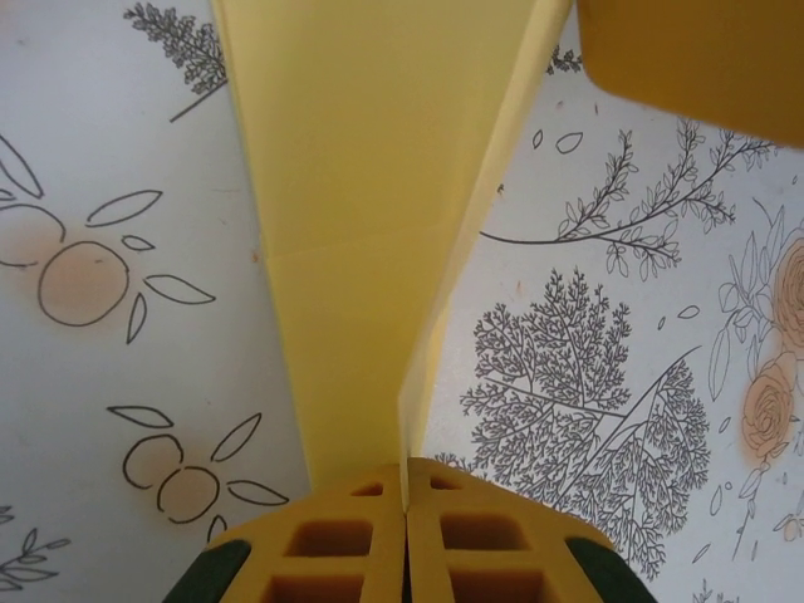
Question: Gripper pointing at the paper plane at (364, 226) with under 2 centimetres of offset from its axis? Write 1 for yes and 0 for no.
Answer: 0

Question: If the hand keeps moving straight where it points, how far until the fingertips are level with the paper plane at (364, 226), in centimetres? Use a full sentence.
Answer: The remaining forward travel before the fingers are even with the paper plane at (364, 226) is 1.7 centimetres.

